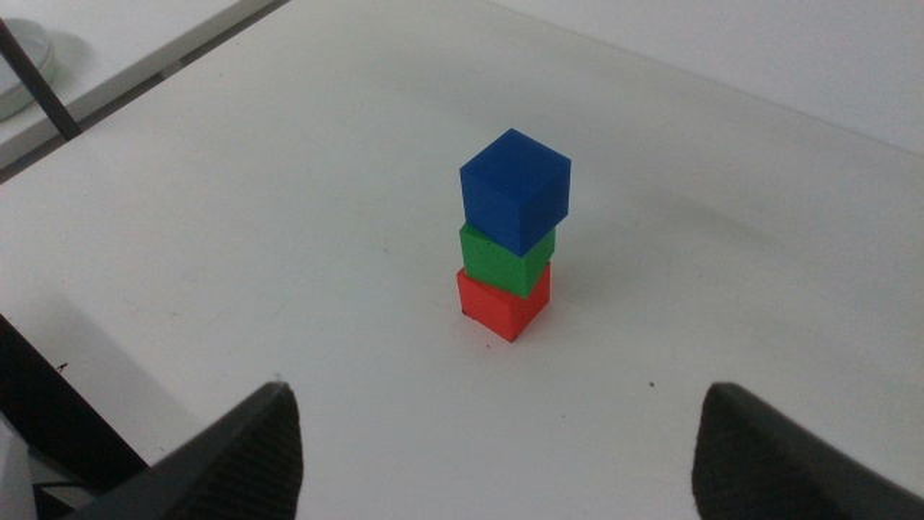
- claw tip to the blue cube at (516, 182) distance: 28 centimetres
